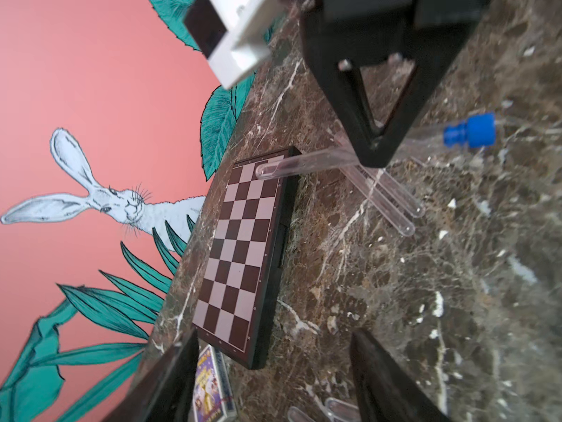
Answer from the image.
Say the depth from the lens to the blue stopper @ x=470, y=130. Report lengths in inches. approximately 4.9 in
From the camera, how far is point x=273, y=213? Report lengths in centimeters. approximately 33.3 cm
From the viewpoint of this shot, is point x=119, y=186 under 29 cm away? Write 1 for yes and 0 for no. 0
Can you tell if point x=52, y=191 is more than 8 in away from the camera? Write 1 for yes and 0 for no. 1
